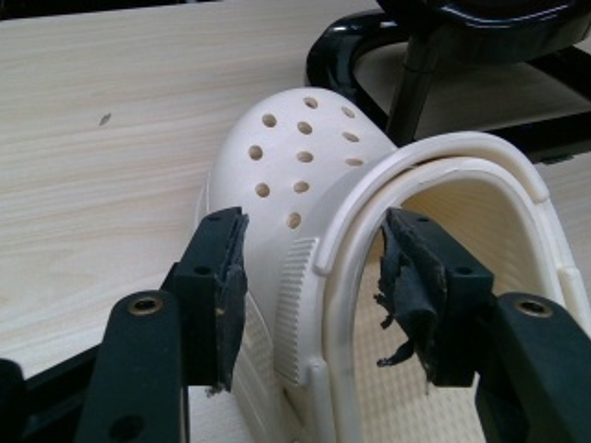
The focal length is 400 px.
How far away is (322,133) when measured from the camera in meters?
0.18

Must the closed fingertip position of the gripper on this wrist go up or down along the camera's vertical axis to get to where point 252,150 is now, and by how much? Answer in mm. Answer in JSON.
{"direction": "up", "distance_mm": 35}

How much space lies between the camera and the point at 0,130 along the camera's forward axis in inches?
10.91

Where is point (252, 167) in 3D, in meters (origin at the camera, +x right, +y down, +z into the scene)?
(-0.019, -0.024, 0.174)

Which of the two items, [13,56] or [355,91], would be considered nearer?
[355,91]

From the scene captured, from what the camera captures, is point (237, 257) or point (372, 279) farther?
point (372, 279)

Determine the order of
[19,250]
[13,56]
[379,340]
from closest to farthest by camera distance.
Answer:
[379,340] → [19,250] → [13,56]

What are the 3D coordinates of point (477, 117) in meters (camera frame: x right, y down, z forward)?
(0.142, -0.082, 0.318)

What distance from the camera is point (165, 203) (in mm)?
238

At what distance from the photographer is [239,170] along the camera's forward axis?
174mm

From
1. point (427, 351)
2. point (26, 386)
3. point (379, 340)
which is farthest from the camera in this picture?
point (379, 340)

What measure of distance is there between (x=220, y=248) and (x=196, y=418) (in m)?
0.11

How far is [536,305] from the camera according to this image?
71 mm

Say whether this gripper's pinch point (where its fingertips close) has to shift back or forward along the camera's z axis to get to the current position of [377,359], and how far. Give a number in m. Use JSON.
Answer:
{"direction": "forward", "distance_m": 0.070}

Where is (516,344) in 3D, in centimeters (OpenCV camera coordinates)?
(3.3, 1.9, 6.2)

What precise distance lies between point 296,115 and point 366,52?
9.01 inches

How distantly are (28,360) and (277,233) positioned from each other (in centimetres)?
12.4

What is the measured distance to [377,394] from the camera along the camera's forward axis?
0.560ft

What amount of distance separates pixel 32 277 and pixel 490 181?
0.692ft

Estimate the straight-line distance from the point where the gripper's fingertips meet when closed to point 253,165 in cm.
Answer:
7.2

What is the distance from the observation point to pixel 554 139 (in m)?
0.28

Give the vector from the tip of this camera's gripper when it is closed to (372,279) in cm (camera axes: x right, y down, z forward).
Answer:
(3.4, 2.8, 9.7)

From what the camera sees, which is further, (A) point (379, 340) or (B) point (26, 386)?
(A) point (379, 340)

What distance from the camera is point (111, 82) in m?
0.33

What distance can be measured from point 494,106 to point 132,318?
0.34 meters

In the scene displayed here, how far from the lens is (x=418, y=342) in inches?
3.35

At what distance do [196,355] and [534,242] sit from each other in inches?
4.44
